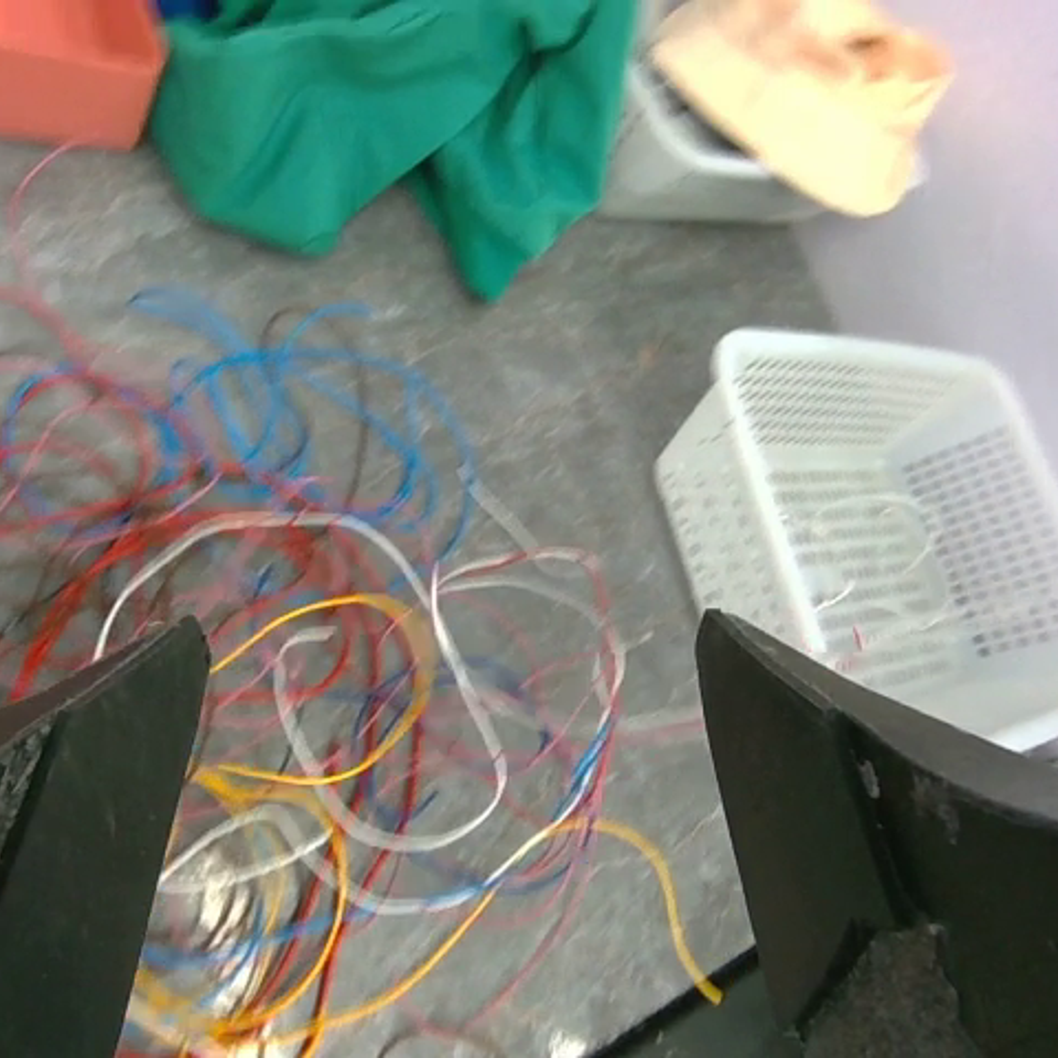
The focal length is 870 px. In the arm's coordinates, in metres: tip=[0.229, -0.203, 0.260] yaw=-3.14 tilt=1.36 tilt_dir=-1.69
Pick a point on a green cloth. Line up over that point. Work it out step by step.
Green cloth: pixel (298, 104)
Where the gripper would land: (147, 813)
Offset right in the picture ≈ 0.009 m
Offset up in the picture ≈ 0.341 m
Picture right, in the arm's axes = (cos(yaw), sin(yaw)) = (cos(-3.14), sin(-3.14)) = (-1.000, -0.002)
Picture up, in the arm's axes = (-sin(yaw), cos(yaw)) = (0.002, -1.000)
Move = offset right × picture right + offset up × picture up = 0.009 × (-1.000, -0.002) + 0.341 × (0.002, -1.000) = (-0.008, -0.341) m
Target = tip + move = (0.229, -0.203) + (-0.008, -0.341) = (0.221, -0.544) m
Length of the move = √((-0.008)² + (-0.341)²) = 0.341 m
Lined up already (within 0.02 m)? 0.341 ≥ 0.02, so no
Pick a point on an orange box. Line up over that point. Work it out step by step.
Orange box: pixel (54, 71)
Where the gripper would land: (147, 813)
Offset right in the picture ≈ -0.101 m
Offset up in the picture ≈ 0.309 m
Picture right, in the arm's axes = (cos(yaw), sin(yaw)) = (cos(-3.14), sin(-3.14)) = (-1.000, -0.002)
Picture up, in the arm's axes = (-sin(yaw), cos(yaw)) = (0.002, -1.000)
Move = offset right × picture right + offset up × picture up = -0.101 × (-1.000, -0.002) + 0.309 × (0.002, -1.000) = (0.102, -0.309) m
Target = tip + move = (0.229, -0.203) + (0.102, -0.309) = (0.331, -0.512) m
Length of the move = √(0.102² + (-0.309)²) = 0.325 m
Lined up already (within 0.02 m)? 0.325 ≥ 0.02, so no
